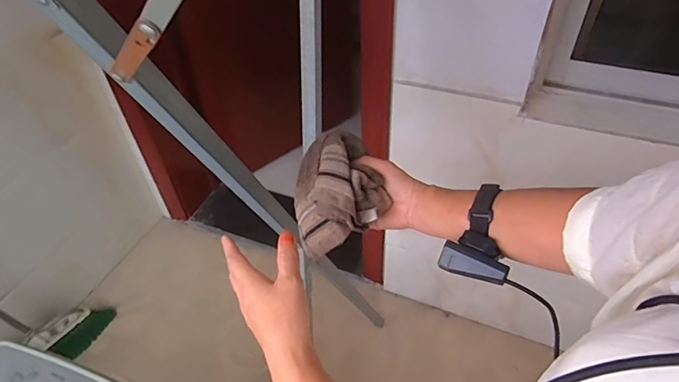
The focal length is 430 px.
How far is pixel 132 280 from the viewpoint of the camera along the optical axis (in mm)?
1720

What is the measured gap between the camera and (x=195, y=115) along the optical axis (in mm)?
415

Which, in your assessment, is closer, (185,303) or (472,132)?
(472,132)

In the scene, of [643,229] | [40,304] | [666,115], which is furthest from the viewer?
[40,304]

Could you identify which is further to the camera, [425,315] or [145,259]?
[145,259]

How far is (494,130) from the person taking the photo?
3.381 feet

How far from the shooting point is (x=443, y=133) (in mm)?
1100

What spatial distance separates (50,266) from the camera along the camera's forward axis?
1.50 meters

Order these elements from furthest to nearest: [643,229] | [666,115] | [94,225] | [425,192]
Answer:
1. [94,225]
2. [666,115]
3. [425,192]
4. [643,229]

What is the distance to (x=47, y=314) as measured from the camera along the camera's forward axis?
57.37 inches

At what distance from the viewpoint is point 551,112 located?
0.99m

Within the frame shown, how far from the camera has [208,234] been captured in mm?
1876

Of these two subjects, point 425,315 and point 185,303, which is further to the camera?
point 185,303

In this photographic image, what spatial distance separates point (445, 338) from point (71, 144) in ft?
4.91

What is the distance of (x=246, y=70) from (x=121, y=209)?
29.61 inches

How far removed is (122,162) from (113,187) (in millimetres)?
103

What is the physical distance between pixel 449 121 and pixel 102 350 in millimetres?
1434

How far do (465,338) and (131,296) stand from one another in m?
1.27

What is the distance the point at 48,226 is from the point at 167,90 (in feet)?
4.68

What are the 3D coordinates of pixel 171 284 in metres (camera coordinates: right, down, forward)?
(-0.688, 0.382, 1.772)

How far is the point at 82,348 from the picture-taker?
59.82 inches

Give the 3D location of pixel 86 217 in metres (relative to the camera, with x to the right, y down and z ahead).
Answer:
(-0.944, 0.097, 1.618)

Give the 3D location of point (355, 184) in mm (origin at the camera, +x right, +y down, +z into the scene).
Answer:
(20, -7, 528)
